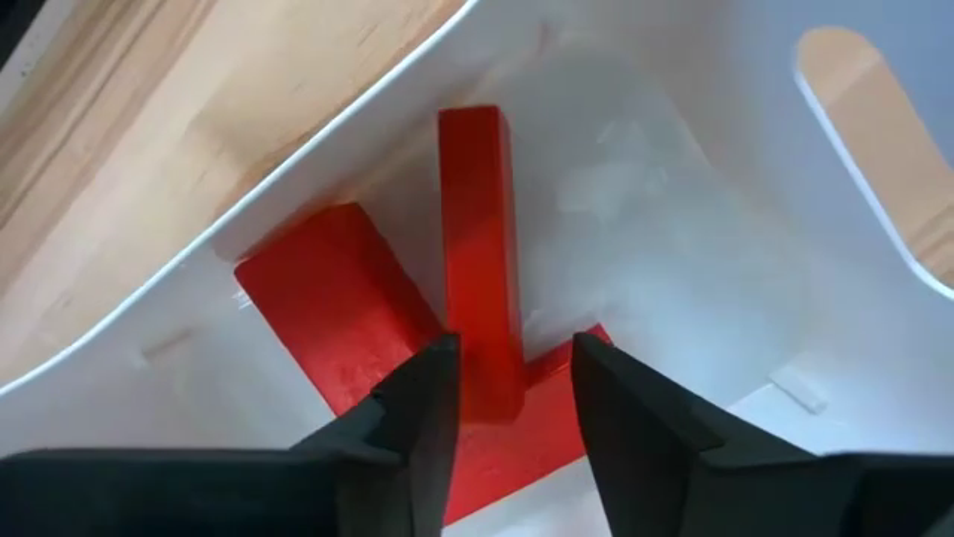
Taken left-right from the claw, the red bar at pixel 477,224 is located 1.1 centimeters left.
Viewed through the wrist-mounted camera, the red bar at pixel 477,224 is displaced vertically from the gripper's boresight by 2.7 centimeters up.
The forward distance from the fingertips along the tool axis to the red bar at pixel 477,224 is 1.7 centimeters.
